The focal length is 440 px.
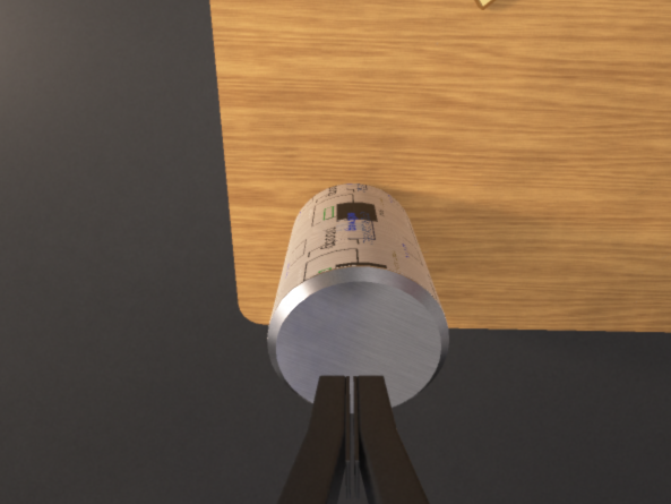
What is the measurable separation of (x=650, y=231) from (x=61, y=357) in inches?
15.87

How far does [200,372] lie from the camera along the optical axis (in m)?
0.32

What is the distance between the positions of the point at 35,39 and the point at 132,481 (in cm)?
33.9

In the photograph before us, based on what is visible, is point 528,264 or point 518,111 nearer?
point 518,111

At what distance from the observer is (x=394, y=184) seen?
0.851ft

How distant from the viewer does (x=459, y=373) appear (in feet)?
1.06

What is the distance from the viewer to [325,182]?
26.0 centimetres

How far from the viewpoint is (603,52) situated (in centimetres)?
22.7

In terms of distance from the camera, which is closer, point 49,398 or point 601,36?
point 601,36

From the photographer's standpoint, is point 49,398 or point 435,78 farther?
point 49,398

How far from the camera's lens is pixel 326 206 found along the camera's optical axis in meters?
0.23

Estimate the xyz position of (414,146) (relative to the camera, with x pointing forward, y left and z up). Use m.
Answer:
(0.250, -0.045, 0.059)

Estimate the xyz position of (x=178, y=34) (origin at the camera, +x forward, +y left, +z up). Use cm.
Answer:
(22.6, 8.0, 11.0)

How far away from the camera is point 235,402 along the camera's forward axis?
13.27 inches

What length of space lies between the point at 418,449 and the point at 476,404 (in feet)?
0.21

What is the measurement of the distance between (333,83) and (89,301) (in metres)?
0.21

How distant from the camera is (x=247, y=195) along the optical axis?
0.865 feet
